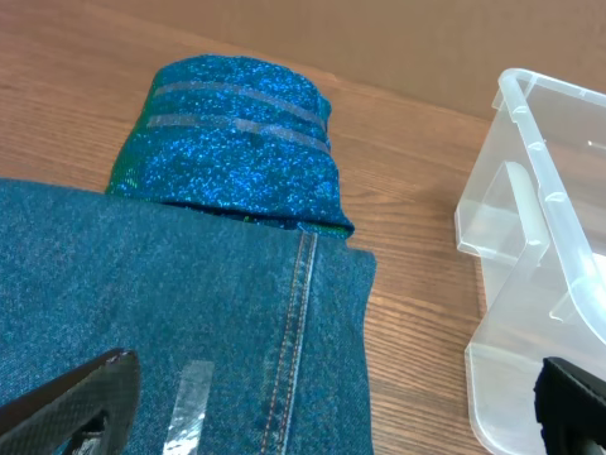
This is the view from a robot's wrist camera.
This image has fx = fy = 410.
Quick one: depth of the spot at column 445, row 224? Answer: Somewhere near 38.1 centimetres.
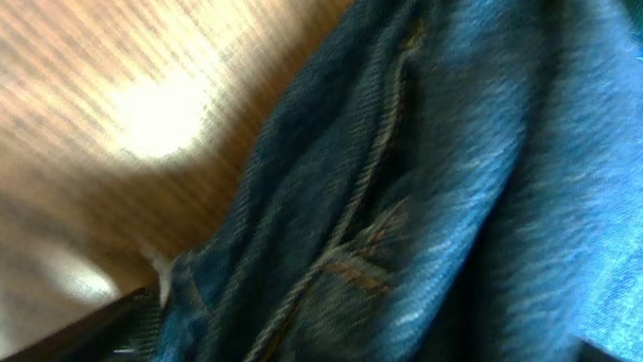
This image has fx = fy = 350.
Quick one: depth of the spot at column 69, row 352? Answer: Somewhere near 6.2 centimetres.
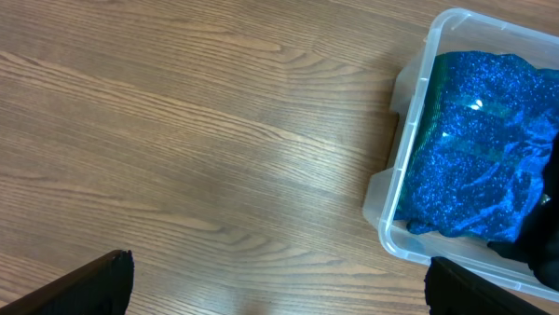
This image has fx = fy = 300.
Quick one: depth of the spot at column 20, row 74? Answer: Somewhere near 45.5 centimetres.
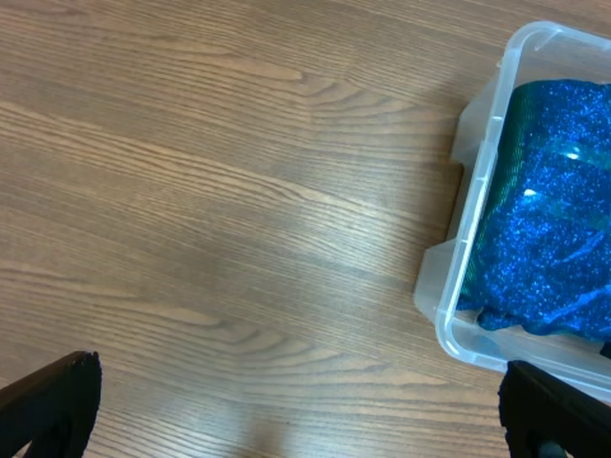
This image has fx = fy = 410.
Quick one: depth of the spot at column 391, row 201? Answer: Somewhere near 45.7 centimetres.
